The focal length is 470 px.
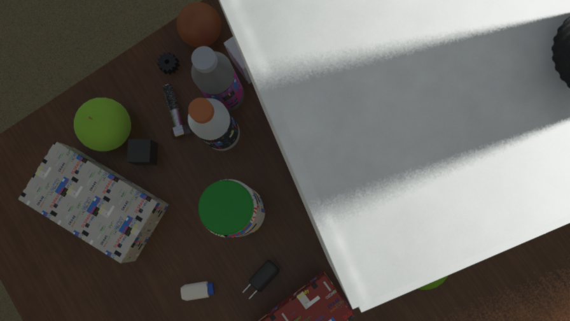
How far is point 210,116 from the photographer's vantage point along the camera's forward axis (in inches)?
22.99

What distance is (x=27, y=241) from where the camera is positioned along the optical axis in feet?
2.350

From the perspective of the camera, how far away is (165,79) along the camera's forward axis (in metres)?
0.742

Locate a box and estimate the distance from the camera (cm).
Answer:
(93,202), 66.2 cm

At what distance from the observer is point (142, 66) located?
2.452 ft

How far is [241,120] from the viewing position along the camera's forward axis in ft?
2.378

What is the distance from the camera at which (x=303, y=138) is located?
27.8 cm

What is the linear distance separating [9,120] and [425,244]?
1.682m

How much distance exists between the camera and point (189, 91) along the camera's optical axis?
0.737 meters

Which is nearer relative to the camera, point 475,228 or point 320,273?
point 475,228

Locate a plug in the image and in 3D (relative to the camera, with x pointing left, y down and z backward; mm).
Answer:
(197, 290), at (126, 188, -678)

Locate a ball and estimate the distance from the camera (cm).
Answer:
(198, 24), 68.5 cm

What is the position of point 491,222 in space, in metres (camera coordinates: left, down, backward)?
(-0.116, 0.035, -0.264)

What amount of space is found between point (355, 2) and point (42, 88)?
158.5cm

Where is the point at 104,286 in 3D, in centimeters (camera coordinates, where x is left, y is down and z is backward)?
(26.9, 18.8, -69.9)

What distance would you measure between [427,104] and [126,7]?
62.06 inches

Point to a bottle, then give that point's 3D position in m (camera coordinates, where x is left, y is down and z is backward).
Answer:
[213,123], at (0.092, -0.047, -0.602)

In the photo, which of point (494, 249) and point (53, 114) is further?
point (53, 114)

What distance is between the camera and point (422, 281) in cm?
26.2

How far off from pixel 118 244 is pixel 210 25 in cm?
34.0
